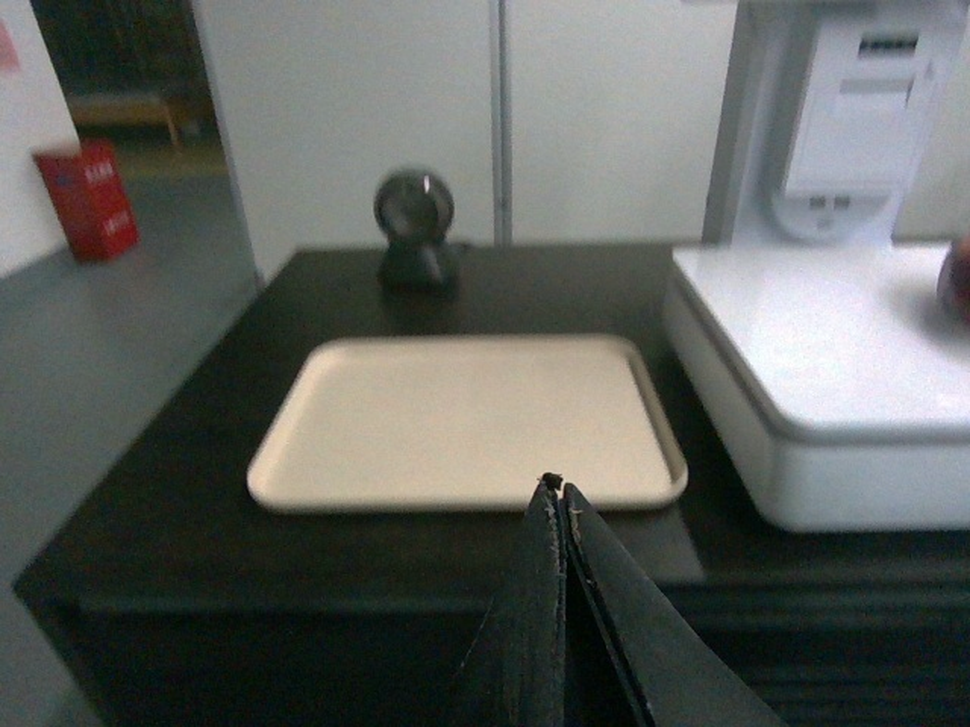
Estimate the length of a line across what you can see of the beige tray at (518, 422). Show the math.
Real span: about 30.5 cm
Opposite edges: (271, 425), (665, 421)
Span in the image = sqrt((665 - 271)^2 + (425 - 421)^2) = 394 px
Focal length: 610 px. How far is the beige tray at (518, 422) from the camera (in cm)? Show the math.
Distance from the camera = focal length * real span / span in the image = 610 * 30.5 / 394 = 47.2 cm
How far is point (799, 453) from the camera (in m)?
0.340
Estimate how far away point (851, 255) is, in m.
0.553
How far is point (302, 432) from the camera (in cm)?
48.0
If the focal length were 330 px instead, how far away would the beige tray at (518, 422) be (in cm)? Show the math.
Distance from the camera = focal length * real span / span in the image = 330 * 30.5 / 394 = 25.5 cm
